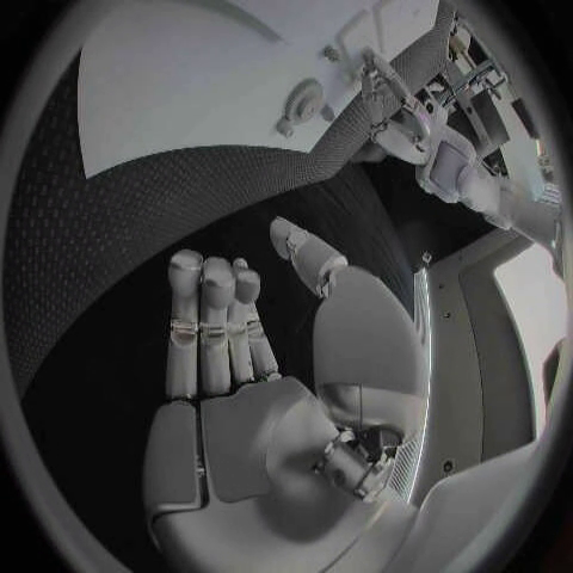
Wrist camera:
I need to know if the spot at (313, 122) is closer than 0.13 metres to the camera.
No
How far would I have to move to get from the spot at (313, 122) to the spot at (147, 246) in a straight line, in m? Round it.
0.32 metres
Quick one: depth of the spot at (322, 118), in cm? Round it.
23 centimetres
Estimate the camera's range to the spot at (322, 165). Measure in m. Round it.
0.47 metres
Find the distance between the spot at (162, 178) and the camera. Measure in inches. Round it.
5 inches
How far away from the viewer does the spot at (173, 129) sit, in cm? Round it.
9 centimetres
